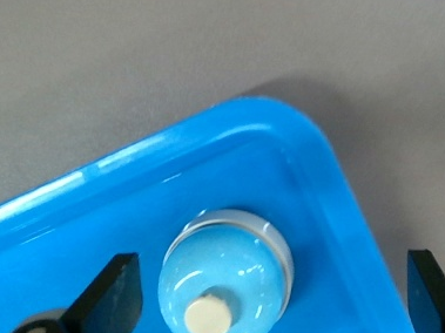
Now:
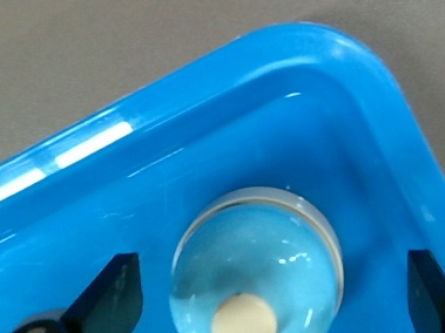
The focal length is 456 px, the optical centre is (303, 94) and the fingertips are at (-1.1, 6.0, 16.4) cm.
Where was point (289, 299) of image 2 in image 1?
[245, 298]
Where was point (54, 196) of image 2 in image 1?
[82, 205]
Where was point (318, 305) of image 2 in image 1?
[267, 303]
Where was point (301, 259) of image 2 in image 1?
[256, 270]
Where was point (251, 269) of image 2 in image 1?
[217, 277]
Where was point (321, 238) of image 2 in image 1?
[274, 253]
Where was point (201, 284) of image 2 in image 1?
[180, 285]
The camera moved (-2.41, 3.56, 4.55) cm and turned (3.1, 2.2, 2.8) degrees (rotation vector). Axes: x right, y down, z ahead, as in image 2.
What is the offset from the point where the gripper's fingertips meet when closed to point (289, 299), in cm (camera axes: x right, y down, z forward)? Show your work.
In image 1: (245, 298)
Lens distortion: small
Corrected for the turn = (245, 298) rotated by (-3.1, -2.2, -2.8) degrees = (236, 333)
Parallax in x = 236 − 289 = -53 px
Pixels from centre = 236 − 303 = -67 px
Depth = (focal length × move right − pixels from centre × move ahead) ÷ parallax = (456 × (-2.41) − (-67) × 4.55) ÷ (-53) = (-1098.96 − (-304.85)) ÷ (-53) = -794.11 ÷ (-53) = 15.0 cm
Right of the camera = (x − centre x) × depth ÷ focal length = (289 − 303) × 15.0 ÷ 456 = -0.5 cm
Down from the camera = (y − centre y) × depth ÷ focal length = (299 − 94) × 15.0 ÷ 456 = 6.7 cm
Offset = (right, down, depth) − fingertips = (-0.5, 6.7, 15.0) − (-1.1, 6.0, 16.4) = (0.6, 0.7, -1.4) cm
Between the fingers? yes
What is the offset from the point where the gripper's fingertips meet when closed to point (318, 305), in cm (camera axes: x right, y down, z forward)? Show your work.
In image 1: (267, 303)
Lens distortion: small
Corrected for the turn = (267, 303) rotated by (-3.1, -2.2, -2.8) degrees = (259, 336)
Parallax in x = 259 − 318 = -59 px
Pixels from centre = 259 − 303 = -44 px
Depth = (focal length × move right − pixels from centre × move ahead) ÷ parallax = (456 × (-2.41) − (-44) × 4.55) ÷ (-59) = (-1098.96 − (-200.2)) ÷ (-59) = -898.76 ÷ (-59) = 15.2 cm
Right of the camera = (x − centre x) × depth ÷ focal length = (318 − 303) × 15.2 ÷ 456 = 0.5 cm
Down from the camera = (y − centre y) × depth ÷ focal length = (305 − 94) × 15.2 ÷ 456 = 7.0 cm
Offset = (right, down, depth) − fingertips = (0.5, 7.0, 15.2) − (-1.1, 6.0, 16.4) = (1.6, 1.0, -1.2) cm
Between the fingers? maybe
